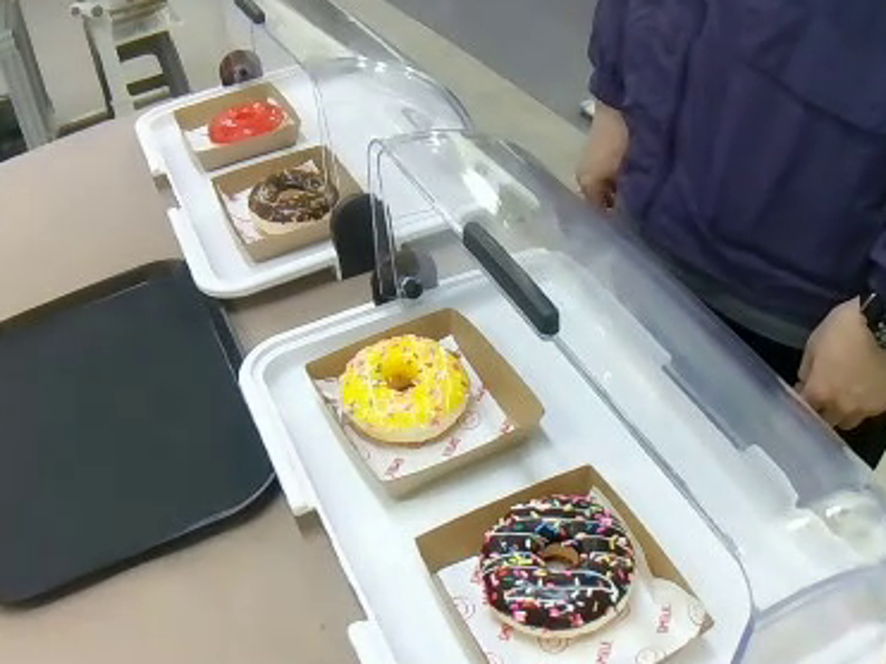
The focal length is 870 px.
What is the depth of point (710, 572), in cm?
49.6
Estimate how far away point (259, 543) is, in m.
0.587
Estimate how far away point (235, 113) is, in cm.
101.3
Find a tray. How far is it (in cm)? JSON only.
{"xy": [106, 445], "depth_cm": 68.9}
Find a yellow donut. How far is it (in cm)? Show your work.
Pixel: (402, 385)
Edges: (342, 389), (469, 389)
Apparent span = 469 - 342 = 127 px
Physical span ≈ 9.3 cm
Depth = focal length * physical span / apparent span = 870 * 9.3 / 127 = 63.7 cm
